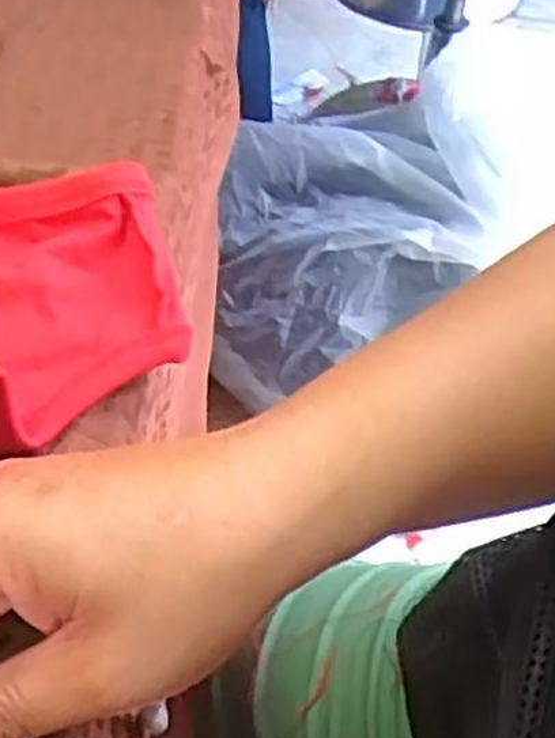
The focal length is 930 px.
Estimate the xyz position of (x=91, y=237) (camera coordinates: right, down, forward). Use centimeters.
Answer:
(-7.2, -5.1, 35.7)

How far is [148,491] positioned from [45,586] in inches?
1.27

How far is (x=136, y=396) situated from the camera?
0.355 metres

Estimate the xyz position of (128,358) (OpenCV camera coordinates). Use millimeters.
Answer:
(-54, -4, 336)

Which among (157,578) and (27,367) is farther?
(27,367)

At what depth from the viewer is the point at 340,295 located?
989mm

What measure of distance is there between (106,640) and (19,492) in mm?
39

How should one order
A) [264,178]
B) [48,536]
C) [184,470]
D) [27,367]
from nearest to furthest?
[48,536] → [184,470] → [27,367] → [264,178]

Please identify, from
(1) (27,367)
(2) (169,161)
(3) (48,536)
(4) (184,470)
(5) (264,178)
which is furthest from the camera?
(5) (264,178)

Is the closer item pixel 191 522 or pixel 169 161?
pixel 191 522

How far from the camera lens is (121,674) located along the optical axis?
20.8cm

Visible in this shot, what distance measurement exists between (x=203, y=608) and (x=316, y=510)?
0.119 feet

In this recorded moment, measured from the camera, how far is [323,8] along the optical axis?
71.54 inches

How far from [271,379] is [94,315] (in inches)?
26.26

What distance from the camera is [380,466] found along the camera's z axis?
232 mm

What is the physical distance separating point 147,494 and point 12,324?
14.7cm

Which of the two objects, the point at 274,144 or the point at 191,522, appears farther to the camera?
the point at 274,144

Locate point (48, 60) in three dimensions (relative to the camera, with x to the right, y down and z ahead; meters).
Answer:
(-0.117, -0.157, 0.469)

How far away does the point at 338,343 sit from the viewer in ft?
3.240

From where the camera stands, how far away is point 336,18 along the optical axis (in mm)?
1803

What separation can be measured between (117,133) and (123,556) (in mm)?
276

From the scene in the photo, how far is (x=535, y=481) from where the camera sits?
0.268m

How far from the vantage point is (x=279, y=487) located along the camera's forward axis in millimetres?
226
